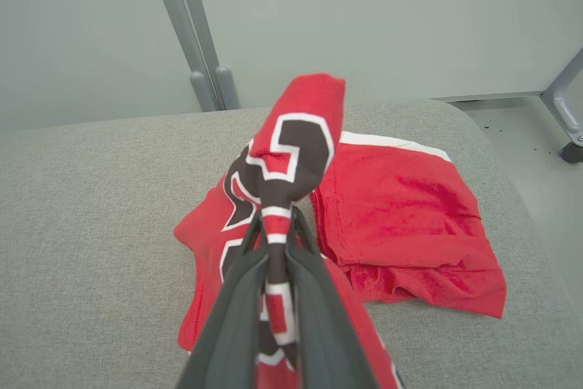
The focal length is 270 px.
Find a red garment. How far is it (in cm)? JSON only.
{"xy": [403, 239], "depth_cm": 22.2}
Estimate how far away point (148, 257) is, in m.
0.278
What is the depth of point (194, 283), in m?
0.261
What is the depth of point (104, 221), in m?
0.304
